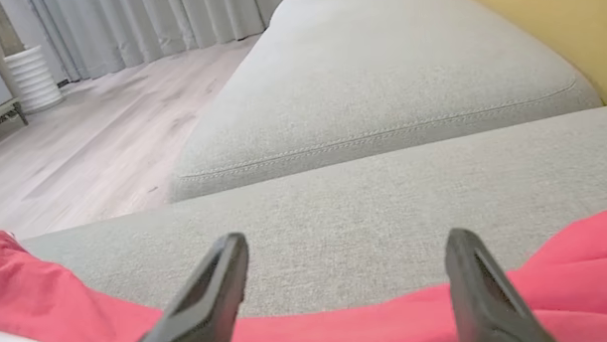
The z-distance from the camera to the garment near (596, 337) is 0.15 m.
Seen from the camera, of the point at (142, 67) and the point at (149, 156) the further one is the point at (142, 67).
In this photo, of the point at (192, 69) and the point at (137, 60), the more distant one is the point at (137, 60).
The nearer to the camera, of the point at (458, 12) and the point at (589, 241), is the point at (589, 241).
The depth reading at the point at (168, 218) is 0.41 m.
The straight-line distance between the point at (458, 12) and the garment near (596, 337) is 0.83 m.
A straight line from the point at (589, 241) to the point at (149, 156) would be 1.73 m long.
